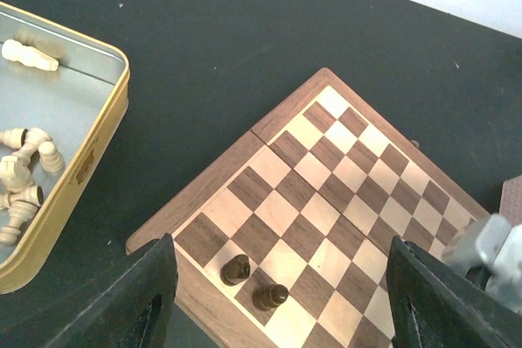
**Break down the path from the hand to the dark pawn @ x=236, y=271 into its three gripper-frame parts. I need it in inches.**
left: 1.2 / down: 4.1 / forward: 3.7

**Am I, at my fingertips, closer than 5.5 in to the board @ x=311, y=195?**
no

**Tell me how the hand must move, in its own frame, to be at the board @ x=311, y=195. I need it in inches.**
right: 1.0 / down: 4.3 / forward: 7.4

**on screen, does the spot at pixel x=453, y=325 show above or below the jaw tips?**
below

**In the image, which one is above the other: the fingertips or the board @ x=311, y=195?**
the board @ x=311, y=195

